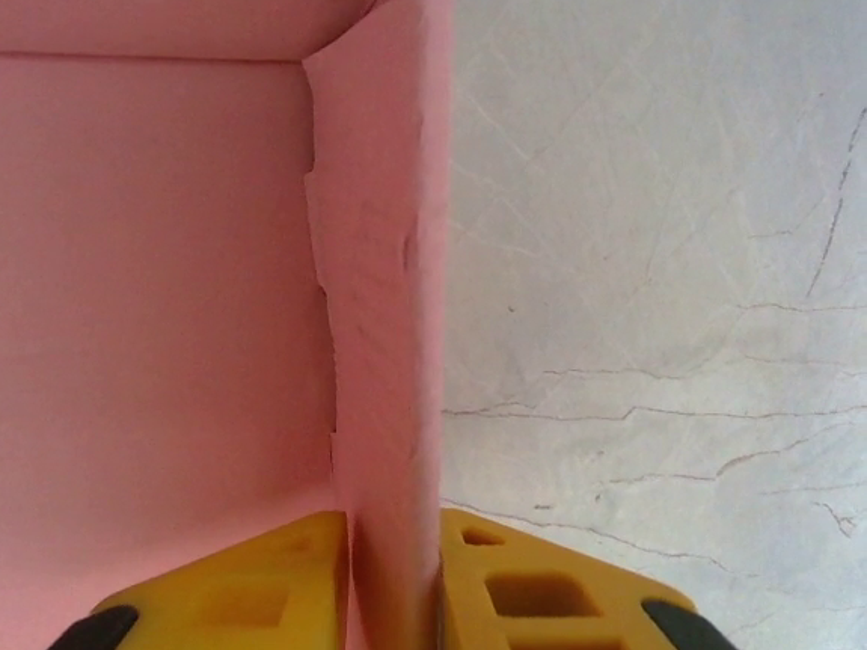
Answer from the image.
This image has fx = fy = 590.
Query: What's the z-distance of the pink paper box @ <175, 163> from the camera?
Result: around 0.089 m
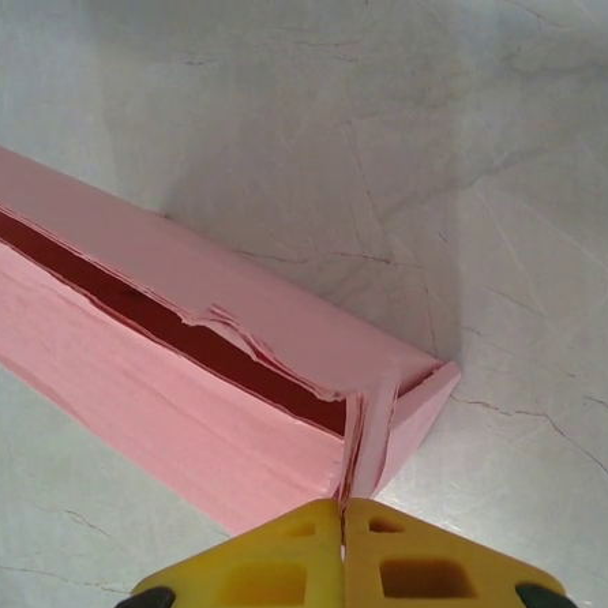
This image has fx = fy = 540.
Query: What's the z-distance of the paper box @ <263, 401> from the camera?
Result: around 0.115 m
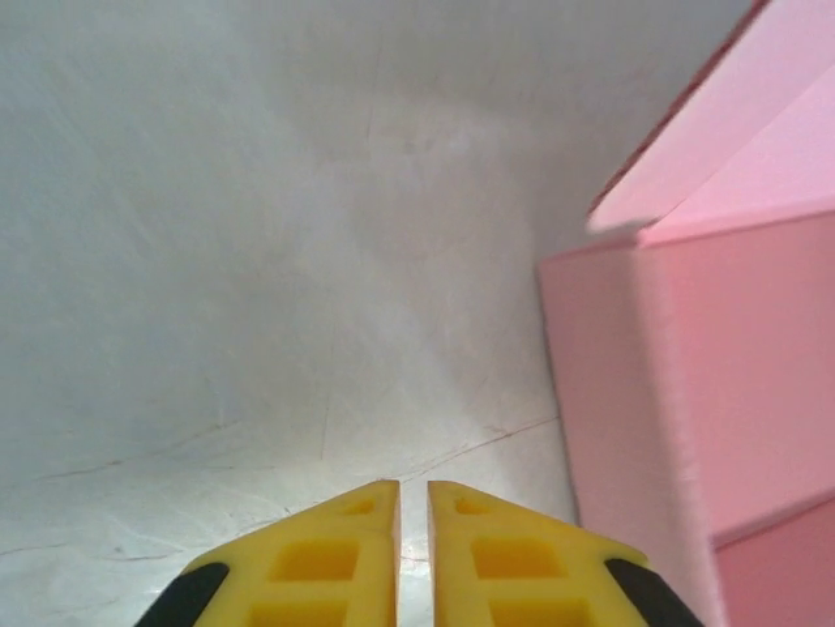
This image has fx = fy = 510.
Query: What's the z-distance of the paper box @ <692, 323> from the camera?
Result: around 0.156 m
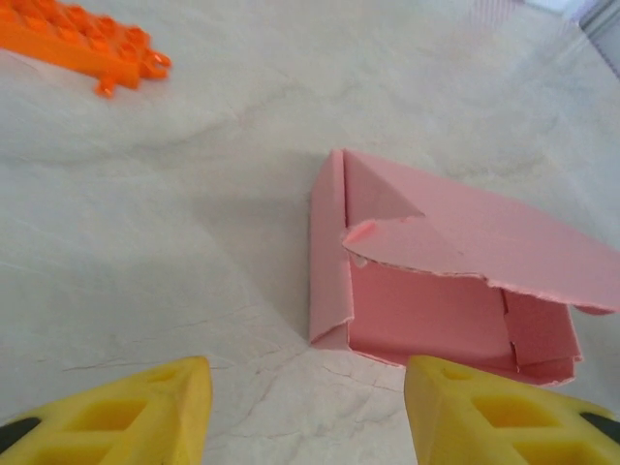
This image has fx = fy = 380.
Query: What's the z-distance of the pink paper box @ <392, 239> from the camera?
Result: around 0.121 m
